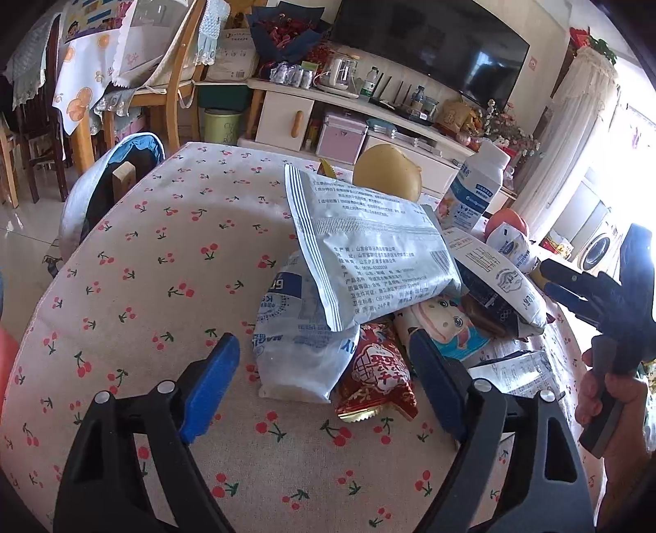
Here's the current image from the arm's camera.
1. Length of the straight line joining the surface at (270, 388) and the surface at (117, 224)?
Roughly 19.2 cm.
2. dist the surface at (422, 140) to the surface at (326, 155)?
Roughly 55.6 cm.
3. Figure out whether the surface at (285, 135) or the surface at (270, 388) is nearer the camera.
The surface at (270, 388).
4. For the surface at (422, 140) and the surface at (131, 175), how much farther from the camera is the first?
Roughly 94.5 cm.
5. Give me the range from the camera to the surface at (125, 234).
Roughly 16.1 cm.
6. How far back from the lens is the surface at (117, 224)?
Roughly 16.4 cm.
